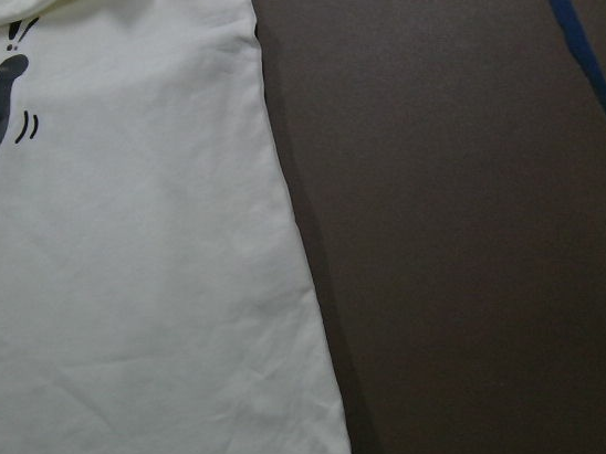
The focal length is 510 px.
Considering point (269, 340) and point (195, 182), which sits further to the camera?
point (195, 182)

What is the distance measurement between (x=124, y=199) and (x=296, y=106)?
11.6 centimetres

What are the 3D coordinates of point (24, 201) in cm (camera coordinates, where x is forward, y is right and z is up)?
(31.4, -17.4, 1.6)

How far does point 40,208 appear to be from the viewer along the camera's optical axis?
0.311 meters

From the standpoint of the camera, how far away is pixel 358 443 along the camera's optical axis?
0.825ft

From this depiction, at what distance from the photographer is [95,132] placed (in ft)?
1.022

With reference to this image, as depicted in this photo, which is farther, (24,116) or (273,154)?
(24,116)

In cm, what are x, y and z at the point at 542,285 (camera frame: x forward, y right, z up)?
(24.6, 11.3, -2.8)

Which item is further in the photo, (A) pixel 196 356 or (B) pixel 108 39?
(B) pixel 108 39

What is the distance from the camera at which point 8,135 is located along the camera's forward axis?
32.4cm

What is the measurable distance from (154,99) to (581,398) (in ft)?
0.902

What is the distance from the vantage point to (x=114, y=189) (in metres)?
0.303

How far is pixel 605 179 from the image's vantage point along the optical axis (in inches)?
9.82

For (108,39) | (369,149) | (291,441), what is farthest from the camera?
(108,39)

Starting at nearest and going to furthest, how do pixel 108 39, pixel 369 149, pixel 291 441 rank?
pixel 291 441 < pixel 369 149 < pixel 108 39

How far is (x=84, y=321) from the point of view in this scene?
29.2cm

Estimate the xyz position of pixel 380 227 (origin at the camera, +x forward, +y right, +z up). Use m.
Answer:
(0.267, 0.040, 0.000)

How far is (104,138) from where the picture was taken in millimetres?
310

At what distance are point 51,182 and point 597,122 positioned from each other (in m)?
0.308

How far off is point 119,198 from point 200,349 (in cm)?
10.2

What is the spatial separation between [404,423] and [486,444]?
0.037 metres

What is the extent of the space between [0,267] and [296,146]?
0.197 m

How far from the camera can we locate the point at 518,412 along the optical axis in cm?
23.9
